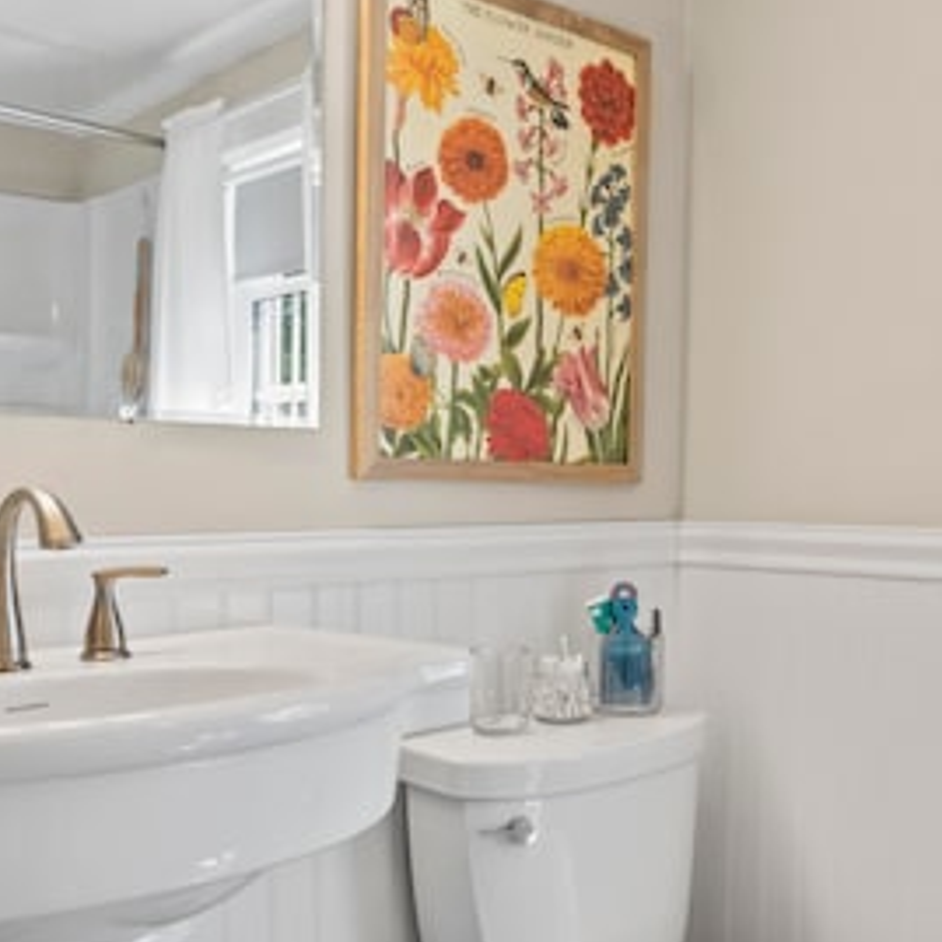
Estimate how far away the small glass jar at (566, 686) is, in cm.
177.1
